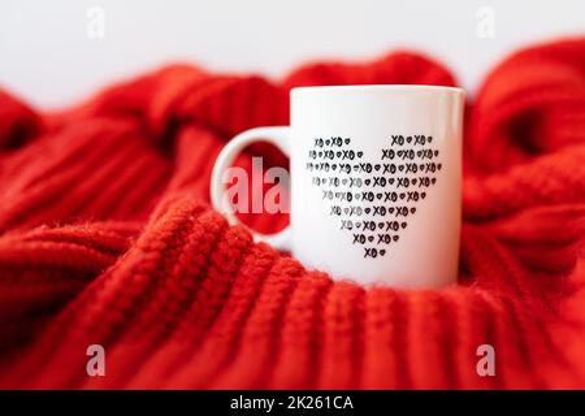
Question: Out of the white mug at column 367, row 181 and the mug handle at column 229, row 160, which is closer in?
Answer: the white mug

Question: Please give distance of the mug rim at column 378, row 89 from the mug handle at column 229, row 160.
Answer: around 10.5 centimeters

Question: Does pixel column 466, row 315 or pixel column 537, row 271 sit farther from the camera?
Answer: pixel column 537, row 271

Question: How far is the white mug at column 367, row 181 away from pixel column 289, row 39?
Answer: around 25.3 centimeters

Question: Say how far pixel column 537, row 271 is from pixel column 466, row 315.
Answer: around 11.3 centimeters

Question: How far from the camera would you say the mug rim at column 378, row 89 is?
Answer: around 44.2 centimeters

Question: Which object, pixel column 525, row 326 or pixel column 289, row 39, has more distance to the camera?
Answer: pixel column 289, row 39

